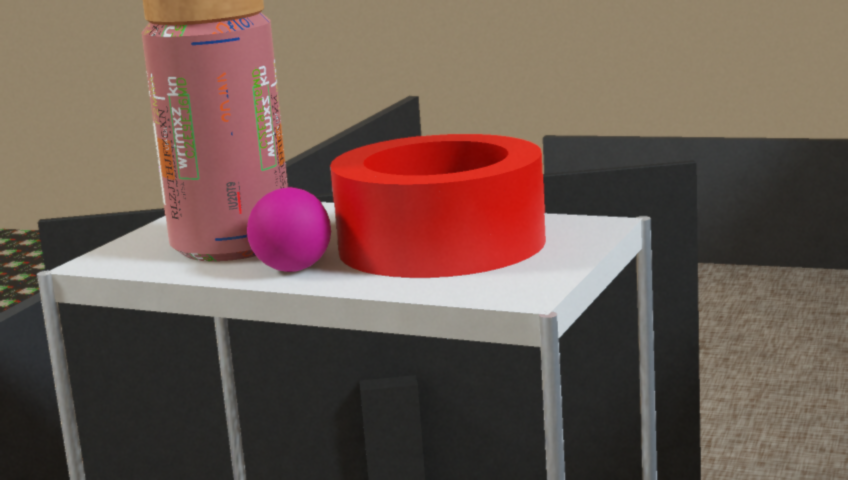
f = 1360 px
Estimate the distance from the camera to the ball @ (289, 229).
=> 0.67 m
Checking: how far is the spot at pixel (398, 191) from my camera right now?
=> 0.66 m
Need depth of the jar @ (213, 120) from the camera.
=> 0.70 m
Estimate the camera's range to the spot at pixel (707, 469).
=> 1.70 m
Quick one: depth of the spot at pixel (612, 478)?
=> 1.37 m
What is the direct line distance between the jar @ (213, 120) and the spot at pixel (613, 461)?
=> 0.79 m
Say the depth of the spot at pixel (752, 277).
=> 2.39 m
